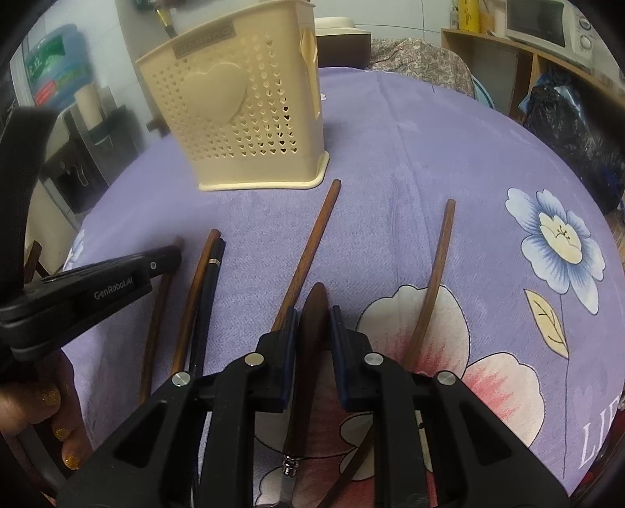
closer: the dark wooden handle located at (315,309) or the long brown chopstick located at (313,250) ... The dark wooden handle.
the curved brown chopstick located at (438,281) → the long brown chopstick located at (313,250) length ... 0.08 metres.
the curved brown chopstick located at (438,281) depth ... 0.13 metres.
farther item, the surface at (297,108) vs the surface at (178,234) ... The surface at (178,234).
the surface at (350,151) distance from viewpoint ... 0.23 metres.
